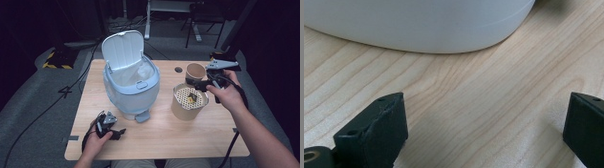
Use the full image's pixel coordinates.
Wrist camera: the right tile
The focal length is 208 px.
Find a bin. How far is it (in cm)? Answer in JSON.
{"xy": [413, 25], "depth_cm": 10.3}
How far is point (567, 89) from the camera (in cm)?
11.4
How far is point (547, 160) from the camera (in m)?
0.098
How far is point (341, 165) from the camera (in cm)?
6.1
